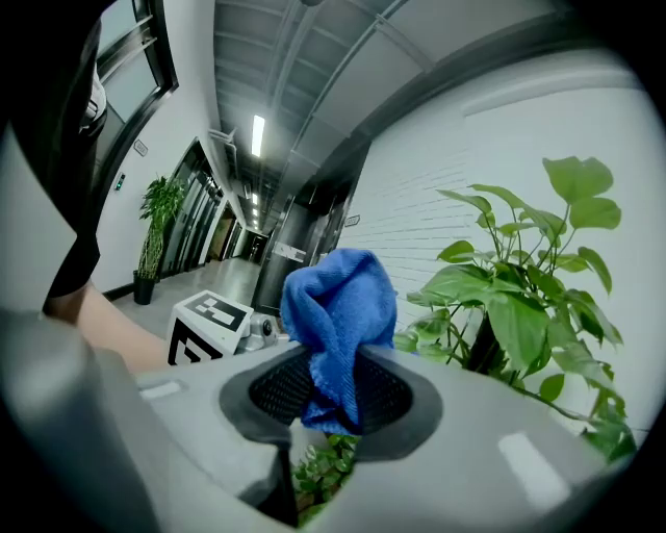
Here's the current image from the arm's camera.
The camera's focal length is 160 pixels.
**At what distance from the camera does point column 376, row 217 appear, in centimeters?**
133.1cm

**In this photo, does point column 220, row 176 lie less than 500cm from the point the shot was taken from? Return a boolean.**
True

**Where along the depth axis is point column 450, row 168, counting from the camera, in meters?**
0.789m

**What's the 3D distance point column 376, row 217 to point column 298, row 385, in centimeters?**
140.4cm

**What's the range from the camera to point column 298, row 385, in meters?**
0.080m

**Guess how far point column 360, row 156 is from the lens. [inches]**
84.9in

